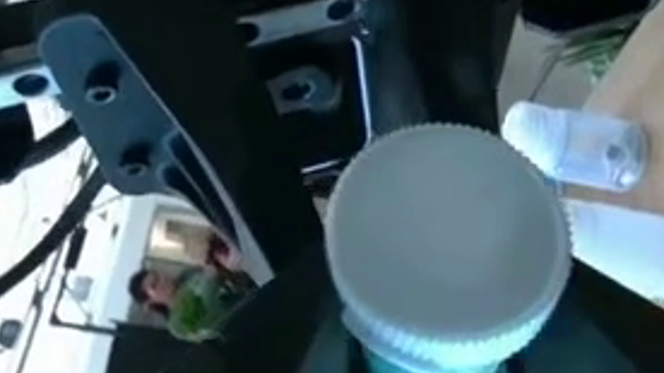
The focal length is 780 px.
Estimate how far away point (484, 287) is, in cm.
8.5
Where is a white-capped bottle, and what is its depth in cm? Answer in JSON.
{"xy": [588, 147], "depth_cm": 35.9}
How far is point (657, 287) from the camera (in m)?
0.309
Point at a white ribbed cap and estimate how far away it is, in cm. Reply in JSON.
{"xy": [448, 222], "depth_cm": 8.9}
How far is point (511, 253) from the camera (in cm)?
8.7
